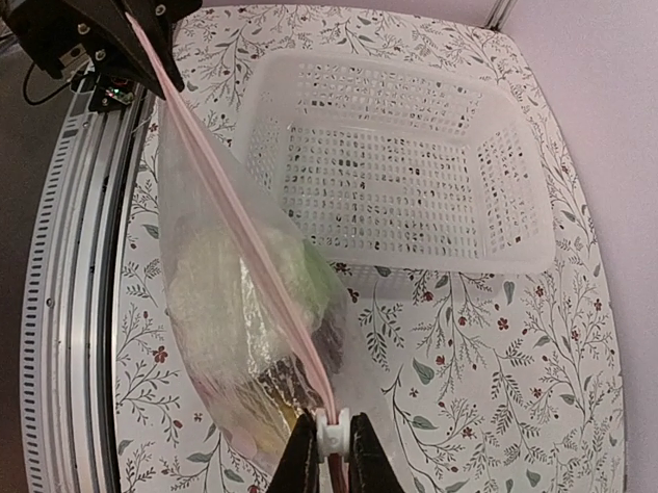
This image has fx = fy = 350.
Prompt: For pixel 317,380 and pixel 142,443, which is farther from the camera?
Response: pixel 142,443

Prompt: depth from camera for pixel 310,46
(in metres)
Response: 0.537

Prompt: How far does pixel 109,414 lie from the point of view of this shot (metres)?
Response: 0.323

